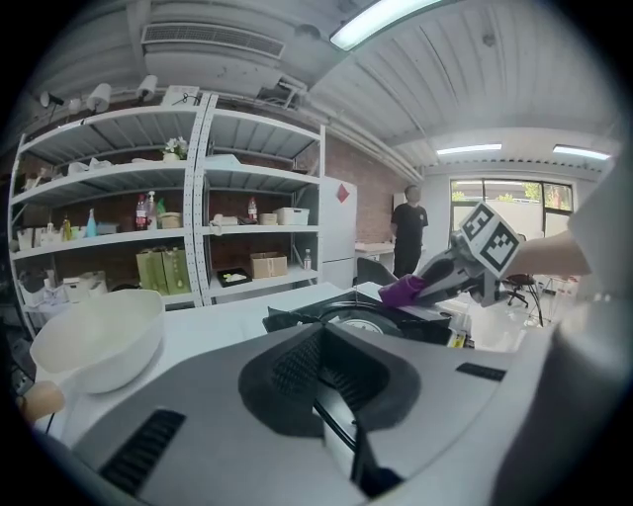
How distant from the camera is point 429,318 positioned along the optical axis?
20.6cm

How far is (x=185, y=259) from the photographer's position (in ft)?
2.557

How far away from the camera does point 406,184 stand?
3809 mm

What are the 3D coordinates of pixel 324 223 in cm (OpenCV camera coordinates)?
(5.7, -28.3, 142.9)

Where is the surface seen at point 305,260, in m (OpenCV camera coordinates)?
(-0.129, 0.069, 1.390)

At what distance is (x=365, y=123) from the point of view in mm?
2076

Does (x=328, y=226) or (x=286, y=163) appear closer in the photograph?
(x=328, y=226)

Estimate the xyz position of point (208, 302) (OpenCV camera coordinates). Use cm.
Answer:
(-75.6, 34.2, 86.0)

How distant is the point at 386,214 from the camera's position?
3.253 metres

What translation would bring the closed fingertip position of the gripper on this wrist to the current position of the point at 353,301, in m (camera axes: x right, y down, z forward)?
(0.060, 0.043, 0.172)

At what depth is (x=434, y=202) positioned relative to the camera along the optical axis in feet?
11.533

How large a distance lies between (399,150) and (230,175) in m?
3.581

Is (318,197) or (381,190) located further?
(381,190)

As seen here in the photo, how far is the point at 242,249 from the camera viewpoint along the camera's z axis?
5.069ft

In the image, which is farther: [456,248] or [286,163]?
[286,163]

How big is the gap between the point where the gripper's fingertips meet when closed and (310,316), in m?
0.099

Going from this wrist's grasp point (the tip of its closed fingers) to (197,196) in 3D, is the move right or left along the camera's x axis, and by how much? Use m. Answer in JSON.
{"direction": "left", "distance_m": 0.762}

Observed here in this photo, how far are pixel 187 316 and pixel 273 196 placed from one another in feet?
5.256

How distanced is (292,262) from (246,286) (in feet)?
2.464

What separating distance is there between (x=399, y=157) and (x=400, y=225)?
180.5cm

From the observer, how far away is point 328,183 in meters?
1.384

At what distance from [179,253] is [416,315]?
118.7cm

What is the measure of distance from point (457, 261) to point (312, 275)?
1223 millimetres

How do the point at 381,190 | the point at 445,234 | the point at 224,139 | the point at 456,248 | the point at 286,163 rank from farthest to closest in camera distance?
the point at 445,234, the point at 381,190, the point at 286,163, the point at 224,139, the point at 456,248

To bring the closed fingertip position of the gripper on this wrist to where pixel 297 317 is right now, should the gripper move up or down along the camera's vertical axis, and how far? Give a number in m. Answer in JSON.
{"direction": "down", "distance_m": 0.040}

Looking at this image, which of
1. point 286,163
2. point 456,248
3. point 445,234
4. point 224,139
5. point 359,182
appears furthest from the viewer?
point 445,234

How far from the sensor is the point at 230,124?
85.2cm
